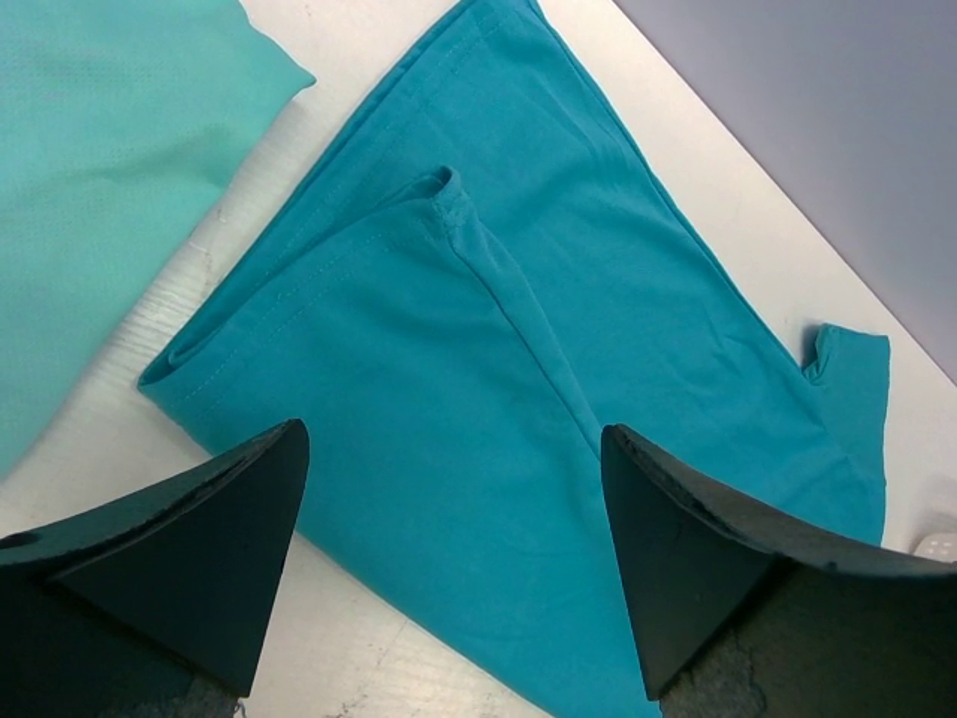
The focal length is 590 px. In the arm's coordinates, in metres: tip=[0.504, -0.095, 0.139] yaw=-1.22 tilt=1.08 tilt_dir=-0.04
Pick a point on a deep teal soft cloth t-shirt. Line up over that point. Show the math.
Deep teal soft cloth t-shirt: at (480, 287)
Spot straight below the gripper: (303, 421)
Error right in the image ≈ 0.080 m
Error up in the image ≈ 0.063 m
Image right, in the arm's axes = (cos(yaw), sin(yaw)) = (cos(-1.22), sin(-1.22)) = (0.344, -0.939)
Image up, in the arm's axes = (-sin(yaw), cos(yaw)) = (0.939, 0.344)
Move = error right × image right + error up × image up = 0.080 × (0.344, -0.939) + 0.063 × (0.939, 0.344) = (0.087, -0.053) m
Target = tip + move = (0.504, -0.095) + (0.087, -0.053) = (0.591, -0.148) m
Distance to move = √(0.087² + (-0.053)²) = 0.102 m
Lined up before moving (within 0.02 m)? 0.102 ≥ 0.02, so no
